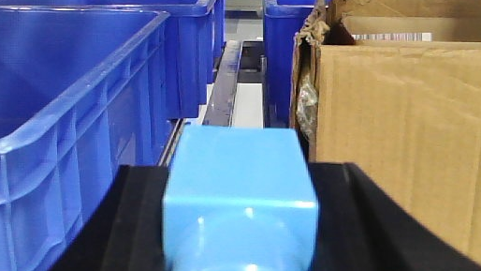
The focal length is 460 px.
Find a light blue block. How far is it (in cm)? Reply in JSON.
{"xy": [240, 218], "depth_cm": 8.6}
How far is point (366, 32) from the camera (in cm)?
56.1
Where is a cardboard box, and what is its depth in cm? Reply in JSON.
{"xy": [433, 117], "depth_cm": 30.3}
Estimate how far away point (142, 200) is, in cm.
9.3
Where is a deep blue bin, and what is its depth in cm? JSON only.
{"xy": [63, 77], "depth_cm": 61.9}
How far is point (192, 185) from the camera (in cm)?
9.0
